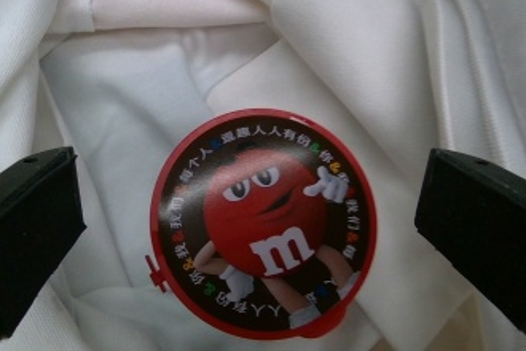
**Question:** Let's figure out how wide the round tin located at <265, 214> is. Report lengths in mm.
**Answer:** Just about 63 mm.

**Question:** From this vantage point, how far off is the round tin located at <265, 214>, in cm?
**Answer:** The camera is 9.4 cm from the round tin located at <265, 214>.

